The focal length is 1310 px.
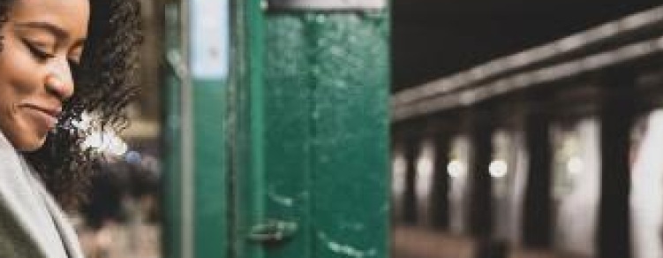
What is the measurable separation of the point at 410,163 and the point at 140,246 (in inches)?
401

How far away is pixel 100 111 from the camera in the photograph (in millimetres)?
1964

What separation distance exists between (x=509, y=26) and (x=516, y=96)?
2.67 m

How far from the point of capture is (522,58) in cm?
1650

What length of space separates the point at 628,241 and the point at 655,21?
4.47 meters

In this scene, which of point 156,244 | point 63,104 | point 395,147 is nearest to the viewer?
point 63,104

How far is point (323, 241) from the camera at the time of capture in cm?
361

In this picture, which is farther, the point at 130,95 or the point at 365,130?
the point at 365,130

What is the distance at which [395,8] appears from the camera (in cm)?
1474

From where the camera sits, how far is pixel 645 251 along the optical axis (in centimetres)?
1689

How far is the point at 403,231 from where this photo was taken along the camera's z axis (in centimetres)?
2542

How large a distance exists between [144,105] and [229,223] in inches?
1601

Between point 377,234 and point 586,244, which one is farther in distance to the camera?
point 586,244

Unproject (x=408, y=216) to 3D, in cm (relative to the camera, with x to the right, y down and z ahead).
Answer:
(201, 231, 3464)

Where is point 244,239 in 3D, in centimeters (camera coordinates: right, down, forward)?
(-25, 31, 367)

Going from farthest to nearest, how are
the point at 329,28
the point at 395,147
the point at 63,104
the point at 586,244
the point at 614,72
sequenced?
the point at 395,147 → the point at 586,244 → the point at 614,72 → the point at 329,28 → the point at 63,104

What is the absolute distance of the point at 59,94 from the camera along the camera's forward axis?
1561mm

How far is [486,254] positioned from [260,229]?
50.3 feet

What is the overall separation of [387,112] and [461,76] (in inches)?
679

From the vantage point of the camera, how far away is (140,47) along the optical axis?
6.85ft

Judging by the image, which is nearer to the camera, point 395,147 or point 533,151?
point 533,151

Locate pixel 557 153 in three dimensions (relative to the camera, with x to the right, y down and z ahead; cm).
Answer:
(327, 36, 1935)

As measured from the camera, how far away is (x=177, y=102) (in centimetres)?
1354
